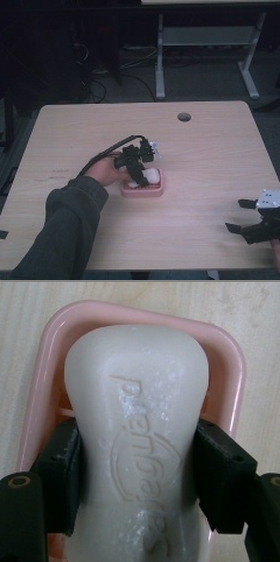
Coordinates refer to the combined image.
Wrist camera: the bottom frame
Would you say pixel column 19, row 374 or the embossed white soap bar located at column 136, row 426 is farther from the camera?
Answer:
pixel column 19, row 374
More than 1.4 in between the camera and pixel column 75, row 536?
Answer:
yes
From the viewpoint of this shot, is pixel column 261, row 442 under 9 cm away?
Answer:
no
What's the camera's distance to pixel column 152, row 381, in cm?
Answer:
7.3 cm
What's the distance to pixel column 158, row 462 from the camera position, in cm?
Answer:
7.4 cm
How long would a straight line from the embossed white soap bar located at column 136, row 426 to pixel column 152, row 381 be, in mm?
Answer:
13 mm
